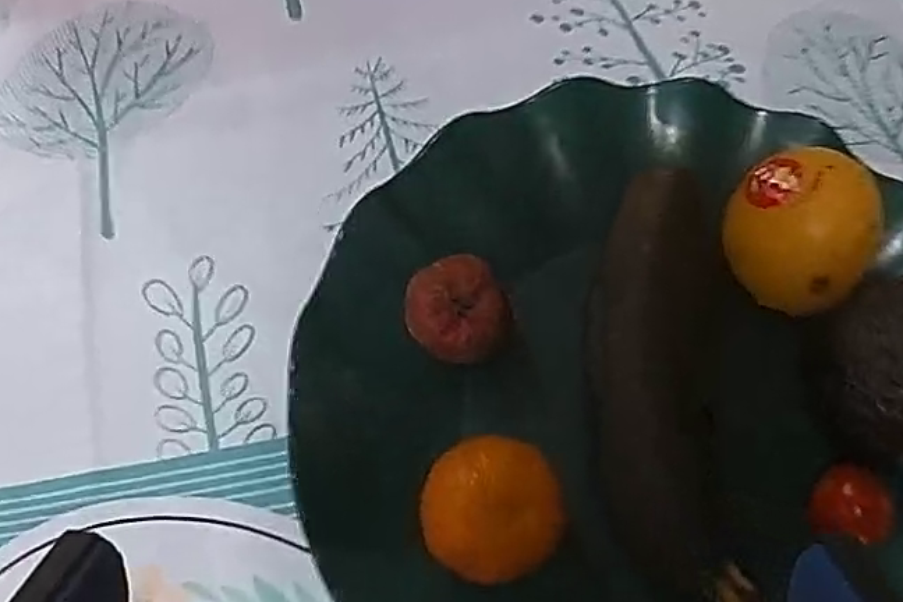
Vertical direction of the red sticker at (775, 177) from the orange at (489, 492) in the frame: up
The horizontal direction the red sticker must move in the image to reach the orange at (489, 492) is left.
